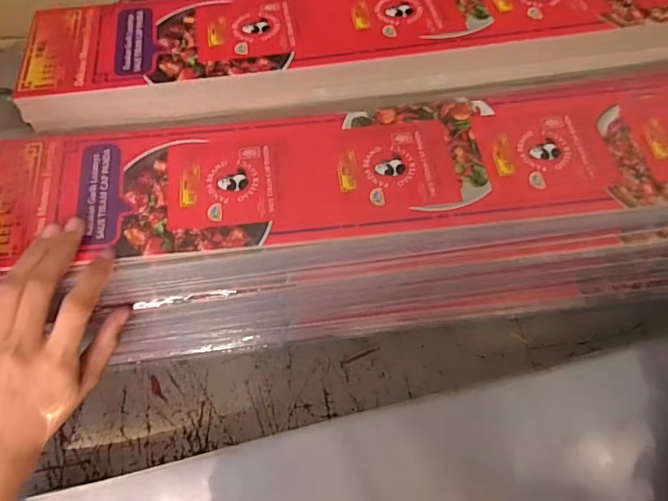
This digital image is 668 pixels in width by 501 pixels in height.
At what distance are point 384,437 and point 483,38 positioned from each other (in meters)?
0.291

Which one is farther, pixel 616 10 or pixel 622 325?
pixel 622 325

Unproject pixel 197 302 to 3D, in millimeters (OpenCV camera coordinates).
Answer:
(-98, 38, 358)

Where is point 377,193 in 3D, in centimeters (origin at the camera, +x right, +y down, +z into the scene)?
(2.8, -3.7, 35.0)

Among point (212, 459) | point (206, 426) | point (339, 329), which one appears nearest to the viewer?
point (212, 459)

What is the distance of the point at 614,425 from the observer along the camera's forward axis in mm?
368

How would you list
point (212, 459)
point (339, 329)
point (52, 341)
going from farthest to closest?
point (339, 329), point (212, 459), point (52, 341)

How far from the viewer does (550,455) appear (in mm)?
355

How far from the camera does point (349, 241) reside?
0.337m

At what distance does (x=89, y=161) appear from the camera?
1.155 feet

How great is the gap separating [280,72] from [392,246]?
144mm

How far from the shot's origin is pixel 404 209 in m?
0.345

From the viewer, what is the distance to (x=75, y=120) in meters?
0.358

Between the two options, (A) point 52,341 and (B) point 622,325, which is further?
(B) point 622,325

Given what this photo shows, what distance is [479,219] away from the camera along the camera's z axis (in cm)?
34.6

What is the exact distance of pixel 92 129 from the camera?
367 mm

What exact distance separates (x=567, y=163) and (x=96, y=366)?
344 millimetres

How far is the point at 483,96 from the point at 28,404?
14.68 inches

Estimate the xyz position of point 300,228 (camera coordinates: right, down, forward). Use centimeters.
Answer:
(-2.3, -1.3, 33.6)

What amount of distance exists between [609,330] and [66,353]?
42.0cm

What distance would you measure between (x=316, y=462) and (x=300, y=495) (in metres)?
0.023

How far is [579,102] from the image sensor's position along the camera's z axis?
1.295 ft

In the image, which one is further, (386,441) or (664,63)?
(664,63)
